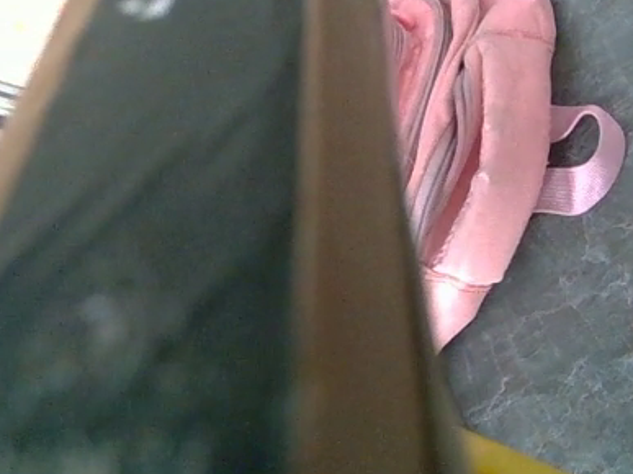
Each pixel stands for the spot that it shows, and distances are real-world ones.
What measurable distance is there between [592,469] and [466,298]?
102 mm

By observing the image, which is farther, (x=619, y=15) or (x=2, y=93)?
(x=2, y=93)

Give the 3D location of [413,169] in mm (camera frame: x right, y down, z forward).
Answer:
(53, -38, 354)

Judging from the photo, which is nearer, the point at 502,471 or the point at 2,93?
the point at 502,471

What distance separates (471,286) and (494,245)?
0.094 feet

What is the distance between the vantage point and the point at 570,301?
0.328 m

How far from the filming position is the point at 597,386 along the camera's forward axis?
1.004 feet

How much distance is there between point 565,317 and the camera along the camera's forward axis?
32.9 centimetres

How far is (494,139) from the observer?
0.323 metres

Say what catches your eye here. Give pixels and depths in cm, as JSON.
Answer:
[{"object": "bag", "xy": [475, 110], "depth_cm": 33.5}]

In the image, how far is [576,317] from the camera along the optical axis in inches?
12.72

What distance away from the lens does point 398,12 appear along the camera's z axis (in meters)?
0.406

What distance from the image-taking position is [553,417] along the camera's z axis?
32.3cm

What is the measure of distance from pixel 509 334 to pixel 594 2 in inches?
7.51

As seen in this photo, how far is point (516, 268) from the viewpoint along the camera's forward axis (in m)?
0.362

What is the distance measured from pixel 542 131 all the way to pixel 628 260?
7.6cm

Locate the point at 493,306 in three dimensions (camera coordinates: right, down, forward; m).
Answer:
(0.101, 0.039, 0.371)

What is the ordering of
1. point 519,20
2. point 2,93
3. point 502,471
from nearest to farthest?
point 502,471
point 519,20
point 2,93
